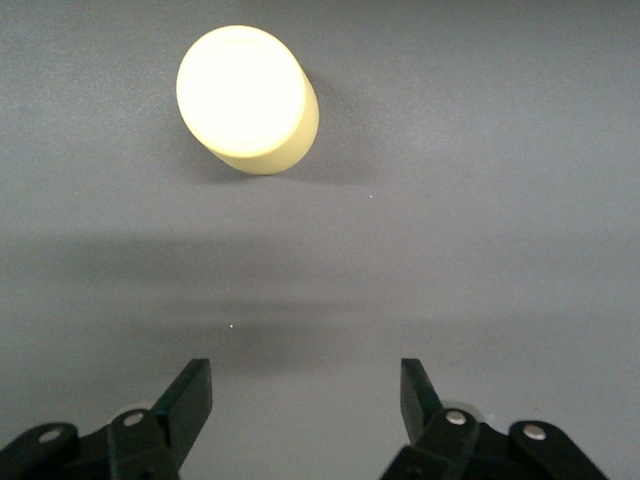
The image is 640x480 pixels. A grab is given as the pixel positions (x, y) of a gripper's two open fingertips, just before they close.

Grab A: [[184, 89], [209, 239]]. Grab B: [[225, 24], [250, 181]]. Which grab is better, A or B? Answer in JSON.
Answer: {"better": "B", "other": "finger_hits_object"}

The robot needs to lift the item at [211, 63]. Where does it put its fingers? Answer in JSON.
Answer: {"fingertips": [[188, 151], [309, 55]]}

